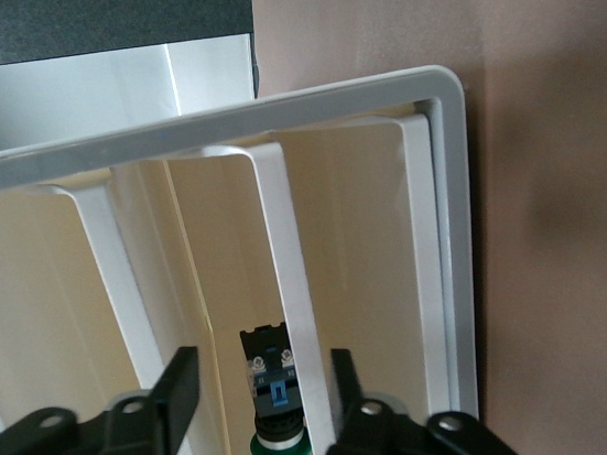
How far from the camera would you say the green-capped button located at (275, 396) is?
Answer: 23.7 centimeters
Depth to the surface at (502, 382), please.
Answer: 21.1 centimeters
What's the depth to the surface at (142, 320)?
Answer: 17.2 centimeters
